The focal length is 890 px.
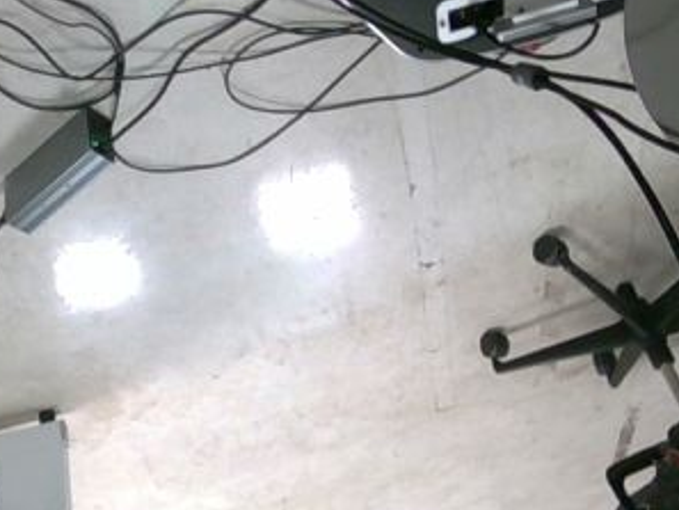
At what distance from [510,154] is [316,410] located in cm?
93.4

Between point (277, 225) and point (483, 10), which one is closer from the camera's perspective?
point (483, 10)

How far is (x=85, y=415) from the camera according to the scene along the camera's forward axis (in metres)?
2.057

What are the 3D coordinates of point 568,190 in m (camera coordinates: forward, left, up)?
(1.802, -0.441, 0.125)

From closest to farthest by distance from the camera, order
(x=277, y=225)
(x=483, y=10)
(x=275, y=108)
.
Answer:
(x=483, y=10) → (x=275, y=108) → (x=277, y=225)

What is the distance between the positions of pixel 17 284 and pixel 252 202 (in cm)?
47.5

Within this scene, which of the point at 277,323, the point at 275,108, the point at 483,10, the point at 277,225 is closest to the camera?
the point at 483,10

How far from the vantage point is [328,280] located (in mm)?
1850

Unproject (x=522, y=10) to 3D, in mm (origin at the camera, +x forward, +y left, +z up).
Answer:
(960, -189, 256)

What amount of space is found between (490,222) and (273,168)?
1.656 feet

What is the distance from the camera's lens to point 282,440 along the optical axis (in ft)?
7.861

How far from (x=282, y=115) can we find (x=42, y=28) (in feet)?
1.356

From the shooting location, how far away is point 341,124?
151.1 centimetres

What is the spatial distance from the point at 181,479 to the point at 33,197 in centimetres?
133.6

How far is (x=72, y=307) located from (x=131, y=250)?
20.3cm

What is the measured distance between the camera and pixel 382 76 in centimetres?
145.0

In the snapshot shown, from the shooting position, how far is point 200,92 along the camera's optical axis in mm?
1378

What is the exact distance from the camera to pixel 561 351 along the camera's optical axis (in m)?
2.132

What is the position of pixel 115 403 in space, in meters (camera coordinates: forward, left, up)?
(2.049, 0.529, -0.351)

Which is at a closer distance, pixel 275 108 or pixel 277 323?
pixel 275 108

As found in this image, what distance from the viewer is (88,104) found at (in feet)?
4.387

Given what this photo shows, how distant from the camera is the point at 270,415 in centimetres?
226.1
